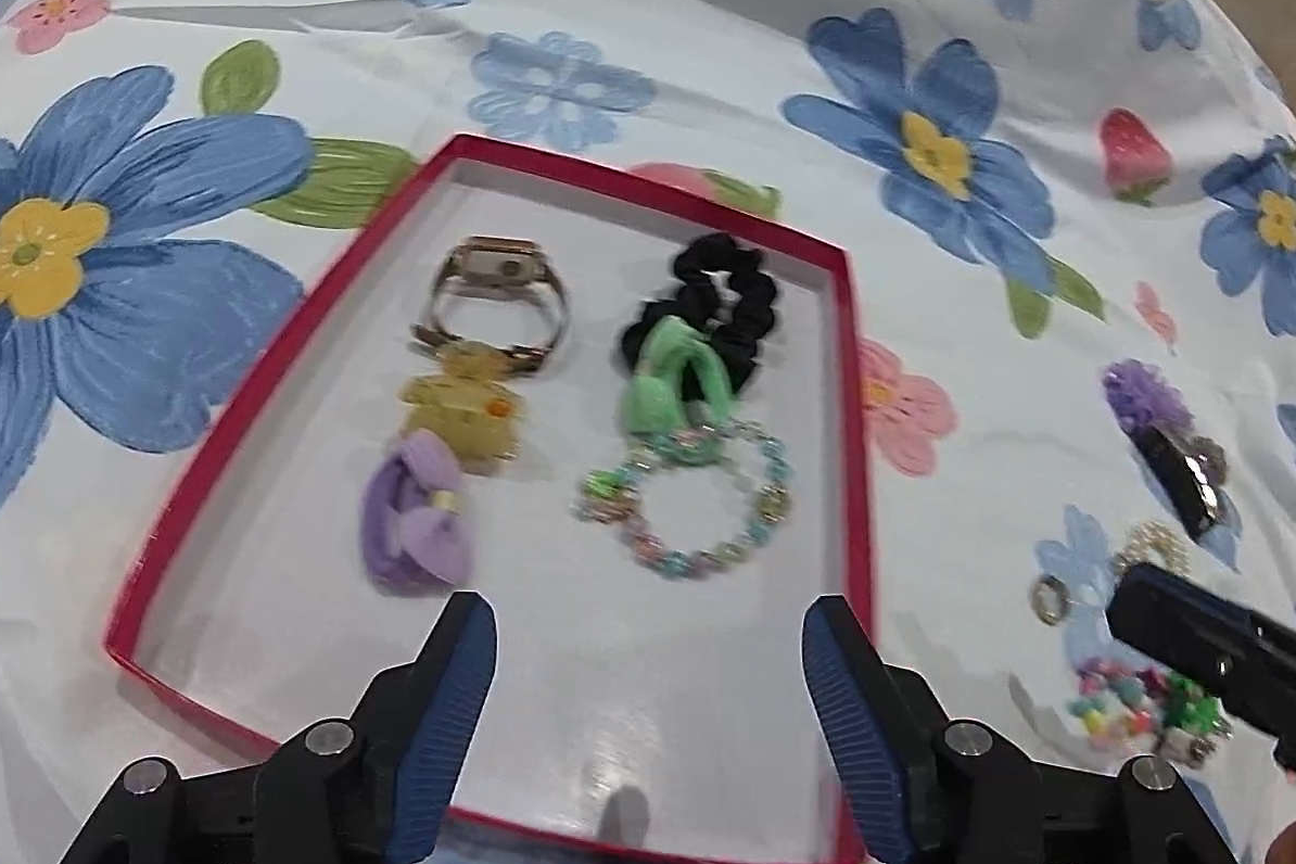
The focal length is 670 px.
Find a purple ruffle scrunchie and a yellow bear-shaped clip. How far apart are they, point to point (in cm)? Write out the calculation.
Purple ruffle scrunchie: pixel (417, 540), depth ≈ 18.5 cm
Yellow bear-shaped clip: pixel (465, 403), depth ≈ 21.1 cm
Difference in the image plane ≈ 4.2 cm
Depth difference = 21.1 − 18.5 = 2.6 cm
Straight-line distance = √(difference in the image plane² + depth difference²) = √(4.2² + 2.6²) = 4.9 cm
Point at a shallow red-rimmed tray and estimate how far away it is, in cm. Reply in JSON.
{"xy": [646, 721], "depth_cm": 18.8}
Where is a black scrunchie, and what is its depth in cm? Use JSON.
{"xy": [736, 333], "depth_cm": 27.8}
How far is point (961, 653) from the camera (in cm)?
23.4
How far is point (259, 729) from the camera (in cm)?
14.9
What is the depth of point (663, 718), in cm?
18.9
